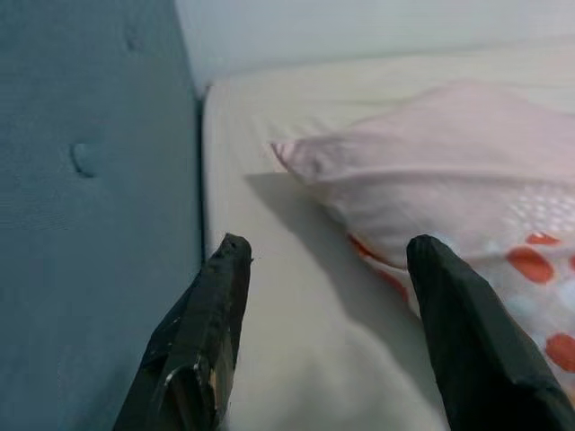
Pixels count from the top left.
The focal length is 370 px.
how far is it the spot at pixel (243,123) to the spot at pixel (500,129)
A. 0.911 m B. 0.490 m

B. 0.490 m

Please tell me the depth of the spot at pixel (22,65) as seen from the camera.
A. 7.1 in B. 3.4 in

A. 7.1 in

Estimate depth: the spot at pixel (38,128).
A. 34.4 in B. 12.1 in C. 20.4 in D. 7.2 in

D. 7.2 in

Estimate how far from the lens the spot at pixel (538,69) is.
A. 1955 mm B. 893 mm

B. 893 mm

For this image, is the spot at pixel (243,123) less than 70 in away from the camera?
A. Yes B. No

A. Yes

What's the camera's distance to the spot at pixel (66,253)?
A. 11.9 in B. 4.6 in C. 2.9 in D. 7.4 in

D. 7.4 in

